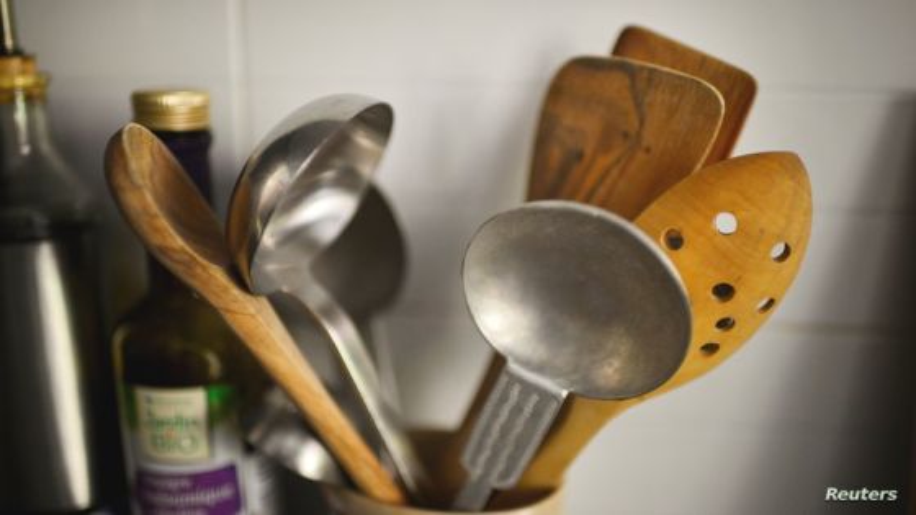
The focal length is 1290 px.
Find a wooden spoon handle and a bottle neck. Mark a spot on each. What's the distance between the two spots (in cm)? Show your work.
Wooden spoon handle: at (213, 278), depth ≈ 48.0 cm
Bottle neck: at (198, 175), depth ≈ 53.5 cm
Gap across the image ≈ 4.5 cm
Depth gap = 53.5 - 48.0 = 5.5 cm
Distance = sqrt(gap across the image^2 + depth gap^2) = sqrt(4.5^2 + 5.5^2) = 7.1 cm
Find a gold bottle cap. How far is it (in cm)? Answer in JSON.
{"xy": [172, 110], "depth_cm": 51.6}
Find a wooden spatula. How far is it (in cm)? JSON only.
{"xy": [610, 156], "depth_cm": 52.0}
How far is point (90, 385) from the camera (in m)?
0.569
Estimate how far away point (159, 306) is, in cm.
54.8
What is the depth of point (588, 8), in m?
0.556
